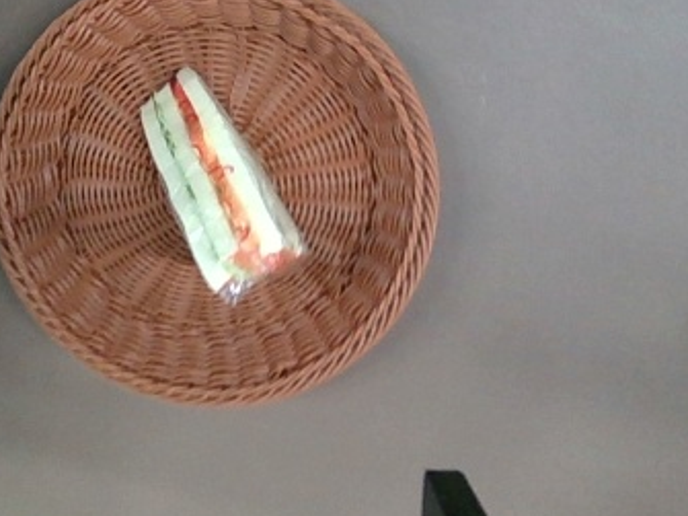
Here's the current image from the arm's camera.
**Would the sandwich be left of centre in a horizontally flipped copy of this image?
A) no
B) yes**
A

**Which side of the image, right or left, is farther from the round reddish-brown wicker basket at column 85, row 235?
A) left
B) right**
B

